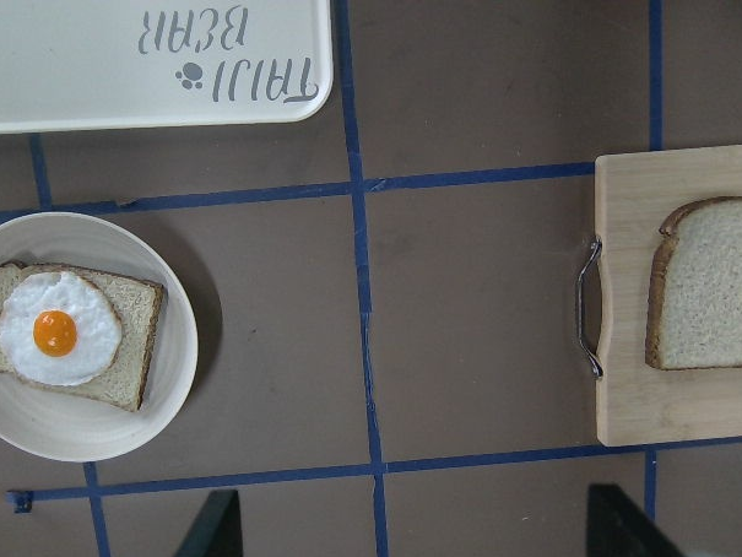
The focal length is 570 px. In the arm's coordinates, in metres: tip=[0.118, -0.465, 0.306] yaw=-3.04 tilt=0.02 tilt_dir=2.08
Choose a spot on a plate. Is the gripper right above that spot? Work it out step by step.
Plate: pixel (53, 426)
Spot straight below the gripper: (380, 322)
Gap right in the image: about -0.272 m
Gap up in the image: about -0.082 m
Image right, in the arm's axes = (cos(yaw), sin(yaw)) = (cos(-3.04), sin(-3.04)) = (-0.995, -0.101)
Image up, in the arm's axes = (-sin(yaw), cos(yaw)) = (0.101, -0.995)
Move = gap right * image right + gap up * image up = -0.272 * (-0.995, -0.101) + (-0.082) * (0.101, -0.995) = (0.262, 0.109) m
Goal = tip + move = (0.118, -0.465) + (0.262, 0.109) = (0.380, -0.356) m
Distance to move = sqrt(0.262^2 + 0.109^2) = 0.284 m
Lined up (within 0.02 m)? 0.284 >= 0.02, so no
